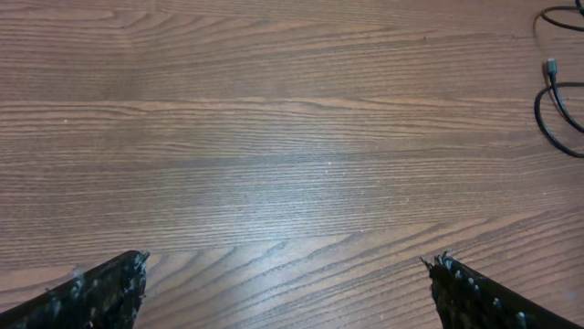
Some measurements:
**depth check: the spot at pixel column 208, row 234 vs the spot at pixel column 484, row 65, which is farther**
spot at pixel column 484, row 65

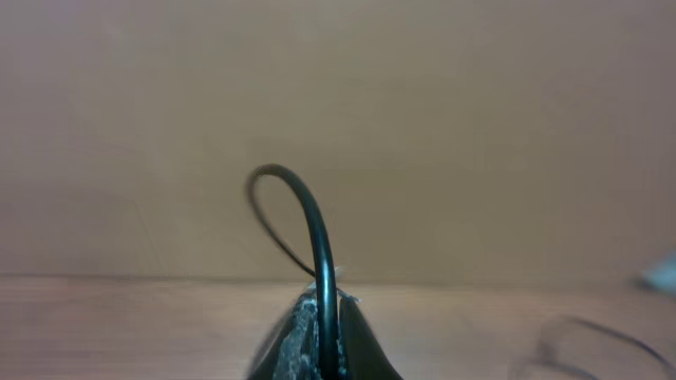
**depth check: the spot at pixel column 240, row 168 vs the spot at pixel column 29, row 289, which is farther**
spot at pixel column 29, row 289

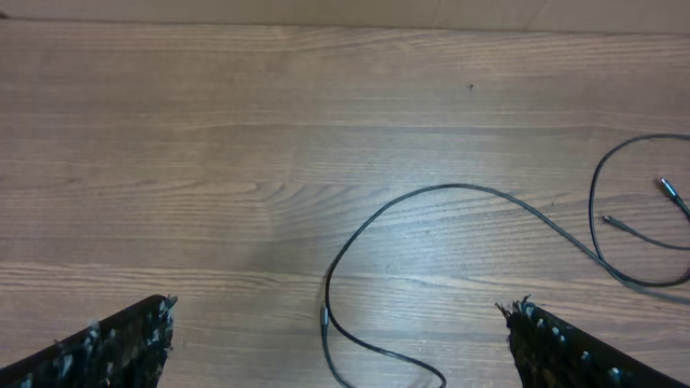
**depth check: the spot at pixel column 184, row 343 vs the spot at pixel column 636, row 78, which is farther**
spot at pixel column 636, row 78

